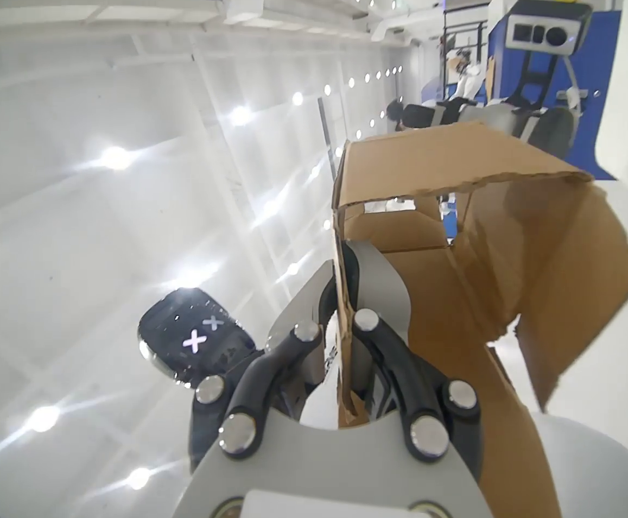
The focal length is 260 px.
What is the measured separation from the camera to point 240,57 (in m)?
4.33

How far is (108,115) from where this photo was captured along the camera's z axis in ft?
10.35

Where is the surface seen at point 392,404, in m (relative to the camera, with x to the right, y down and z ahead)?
(0.022, 0.039, 0.068)

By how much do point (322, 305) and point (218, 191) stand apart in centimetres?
446.9

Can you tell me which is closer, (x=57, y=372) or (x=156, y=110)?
(x=57, y=372)

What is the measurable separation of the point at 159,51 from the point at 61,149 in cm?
186.6

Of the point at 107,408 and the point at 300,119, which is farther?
the point at 300,119

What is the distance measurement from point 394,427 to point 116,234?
13.294 ft

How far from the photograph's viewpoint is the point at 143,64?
337.1 centimetres

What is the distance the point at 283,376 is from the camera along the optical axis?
75mm

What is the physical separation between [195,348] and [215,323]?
0.195 feet

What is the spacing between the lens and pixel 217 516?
47mm

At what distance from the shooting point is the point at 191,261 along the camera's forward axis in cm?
391.7

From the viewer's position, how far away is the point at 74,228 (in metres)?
2.98

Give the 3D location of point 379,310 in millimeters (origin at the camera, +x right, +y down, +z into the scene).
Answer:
(25, 19, 94)

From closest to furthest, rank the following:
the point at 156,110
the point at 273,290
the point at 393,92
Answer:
the point at 156,110, the point at 273,290, the point at 393,92

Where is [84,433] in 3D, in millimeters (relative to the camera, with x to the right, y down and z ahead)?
(-2735, 2074, 2987)

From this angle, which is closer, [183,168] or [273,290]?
[183,168]

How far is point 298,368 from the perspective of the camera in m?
0.08

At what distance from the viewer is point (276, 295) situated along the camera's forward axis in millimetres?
4972

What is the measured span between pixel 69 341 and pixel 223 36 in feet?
15.96

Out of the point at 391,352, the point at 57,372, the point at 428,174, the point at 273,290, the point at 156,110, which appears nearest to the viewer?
the point at 391,352

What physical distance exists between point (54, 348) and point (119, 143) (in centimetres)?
251.9
